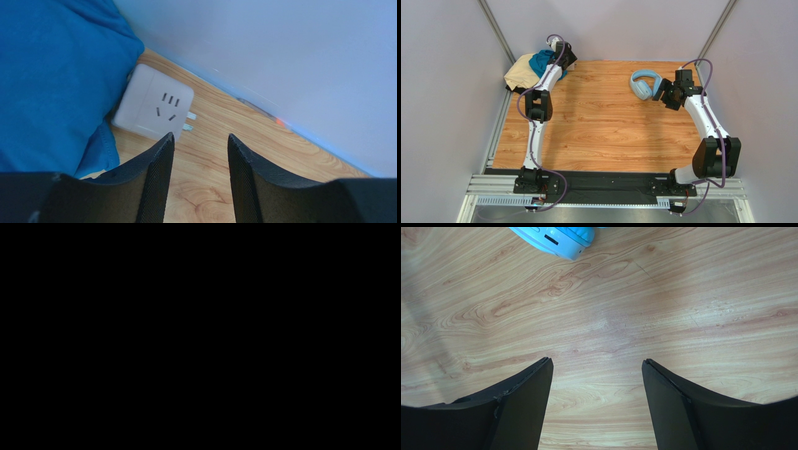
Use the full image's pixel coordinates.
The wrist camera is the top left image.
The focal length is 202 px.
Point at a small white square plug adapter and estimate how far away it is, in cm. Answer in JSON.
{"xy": [153, 104], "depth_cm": 19.5}
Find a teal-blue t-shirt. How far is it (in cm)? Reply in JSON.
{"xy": [56, 79], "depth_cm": 13.6}
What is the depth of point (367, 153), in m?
0.35
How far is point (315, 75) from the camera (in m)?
0.19
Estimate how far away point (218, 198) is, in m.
0.27
